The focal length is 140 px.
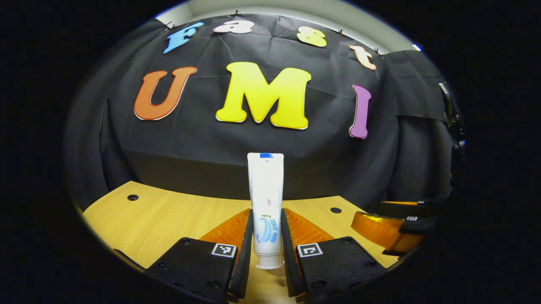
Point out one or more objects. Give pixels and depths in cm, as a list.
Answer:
- wooden desktop [169, 219]: 29.4 cm
- white toothpaste tube [266, 202]: 12.3 cm

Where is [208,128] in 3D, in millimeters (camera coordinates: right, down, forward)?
(-226, -119, 447)

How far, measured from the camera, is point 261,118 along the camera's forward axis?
0.482 m

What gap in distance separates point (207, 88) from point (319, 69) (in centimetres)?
51.3

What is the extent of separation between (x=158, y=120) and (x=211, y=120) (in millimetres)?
238

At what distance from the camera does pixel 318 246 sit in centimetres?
6.3

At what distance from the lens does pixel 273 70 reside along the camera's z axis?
1.500 ft

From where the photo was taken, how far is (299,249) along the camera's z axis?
0.208 feet

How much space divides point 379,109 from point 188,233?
3.371 ft

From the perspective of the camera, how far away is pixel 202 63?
0.398 m

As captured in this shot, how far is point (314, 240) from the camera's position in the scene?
79mm

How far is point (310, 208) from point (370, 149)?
1.562 ft

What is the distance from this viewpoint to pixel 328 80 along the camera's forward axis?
502mm

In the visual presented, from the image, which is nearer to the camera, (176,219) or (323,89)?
(176,219)

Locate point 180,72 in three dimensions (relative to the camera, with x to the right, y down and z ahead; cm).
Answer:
(-39.0, -41.4, 37.8)

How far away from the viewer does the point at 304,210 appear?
19.49 inches

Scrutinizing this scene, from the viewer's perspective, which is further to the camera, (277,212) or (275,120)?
(275,120)
